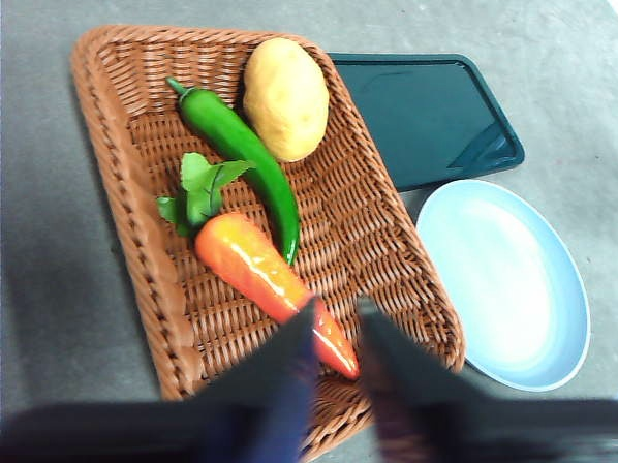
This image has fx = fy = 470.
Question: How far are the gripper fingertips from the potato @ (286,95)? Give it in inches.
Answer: about 10 inches

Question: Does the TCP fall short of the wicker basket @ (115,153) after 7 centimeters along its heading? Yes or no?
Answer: yes

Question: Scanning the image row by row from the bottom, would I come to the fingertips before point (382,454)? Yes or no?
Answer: no

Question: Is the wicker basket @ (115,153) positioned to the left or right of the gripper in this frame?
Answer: left

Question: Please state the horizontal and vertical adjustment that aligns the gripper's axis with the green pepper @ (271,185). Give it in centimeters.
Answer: 5 centimeters left and 3 centimeters down

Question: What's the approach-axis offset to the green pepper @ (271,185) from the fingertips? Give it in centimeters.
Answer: about 22 centimeters

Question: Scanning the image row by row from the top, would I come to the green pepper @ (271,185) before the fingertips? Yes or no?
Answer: yes

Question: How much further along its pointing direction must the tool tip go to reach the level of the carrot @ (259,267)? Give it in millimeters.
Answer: about 160 millimeters

